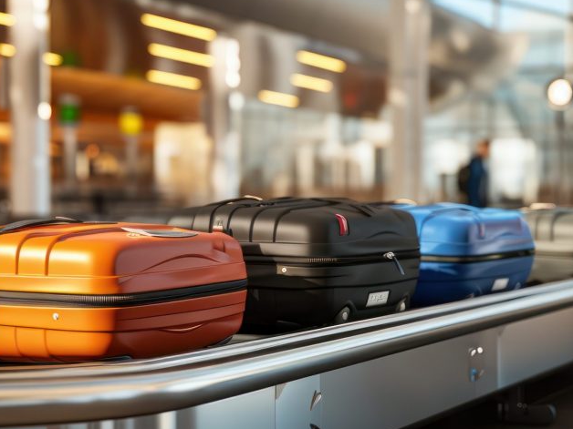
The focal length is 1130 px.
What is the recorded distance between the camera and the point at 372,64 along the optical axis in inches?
790

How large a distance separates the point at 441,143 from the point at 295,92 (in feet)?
29.4

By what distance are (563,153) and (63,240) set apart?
28595mm

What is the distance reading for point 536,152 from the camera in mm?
30450

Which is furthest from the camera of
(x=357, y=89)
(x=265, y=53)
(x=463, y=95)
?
(x=463, y=95)

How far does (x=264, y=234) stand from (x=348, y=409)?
660 mm

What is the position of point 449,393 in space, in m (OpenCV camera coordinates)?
(0.54, 0.60, 3.74)

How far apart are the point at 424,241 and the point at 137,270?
76.5 inches

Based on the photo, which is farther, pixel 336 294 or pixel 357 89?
pixel 357 89

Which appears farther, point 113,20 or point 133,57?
point 133,57

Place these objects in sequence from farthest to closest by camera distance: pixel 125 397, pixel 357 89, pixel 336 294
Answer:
pixel 357 89 > pixel 336 294 > pixel 125 397

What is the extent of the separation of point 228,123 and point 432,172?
12.7 metres

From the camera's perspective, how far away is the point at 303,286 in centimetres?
344

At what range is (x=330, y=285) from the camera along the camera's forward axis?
136 inches

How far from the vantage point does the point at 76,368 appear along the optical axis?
247 cm

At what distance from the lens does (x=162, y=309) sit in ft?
9.02

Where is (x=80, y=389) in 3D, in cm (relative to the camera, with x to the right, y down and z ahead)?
(-44, 37, 239)

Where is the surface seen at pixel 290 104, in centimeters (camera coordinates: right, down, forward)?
(9, -245, 2520)

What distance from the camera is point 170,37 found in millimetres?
15959

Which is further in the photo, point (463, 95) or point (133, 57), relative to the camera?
point (463, 95)

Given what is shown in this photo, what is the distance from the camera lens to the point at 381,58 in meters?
19.4

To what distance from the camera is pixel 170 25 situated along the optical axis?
14928mm

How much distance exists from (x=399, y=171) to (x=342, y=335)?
9.83 m
